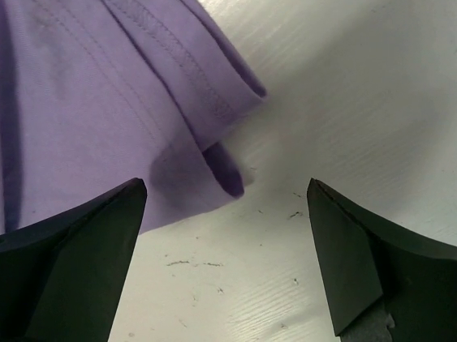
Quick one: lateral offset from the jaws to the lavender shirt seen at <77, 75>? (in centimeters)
6.8 cm to the left.
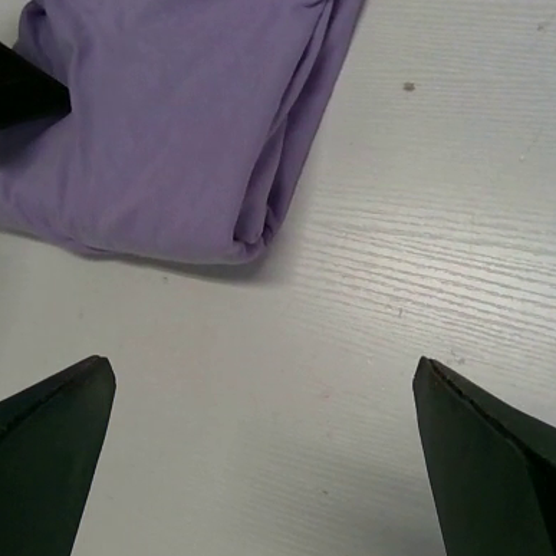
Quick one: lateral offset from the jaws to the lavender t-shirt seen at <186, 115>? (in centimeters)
5.4 cm to the left.
